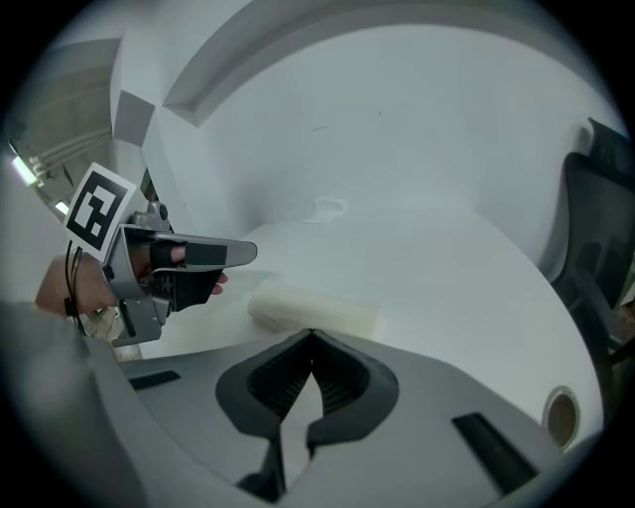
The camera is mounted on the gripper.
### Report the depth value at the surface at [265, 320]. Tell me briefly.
Around 19.1cm.

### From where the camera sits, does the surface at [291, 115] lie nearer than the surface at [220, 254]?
no

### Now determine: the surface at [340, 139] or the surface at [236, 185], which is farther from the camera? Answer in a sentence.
The surface at [236, 185] is further.

